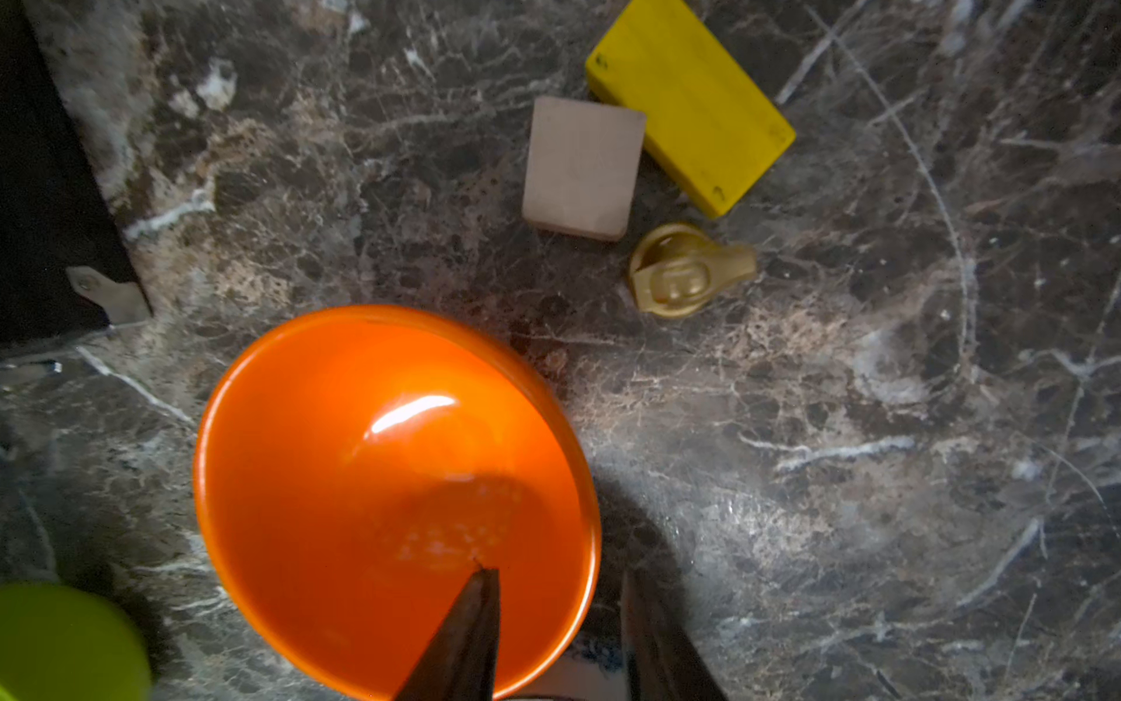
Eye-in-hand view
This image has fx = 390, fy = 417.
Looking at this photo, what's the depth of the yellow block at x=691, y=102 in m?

0.114

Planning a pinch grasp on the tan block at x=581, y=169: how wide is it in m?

0.030

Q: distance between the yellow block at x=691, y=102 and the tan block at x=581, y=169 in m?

0.039

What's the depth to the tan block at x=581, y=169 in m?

0.107

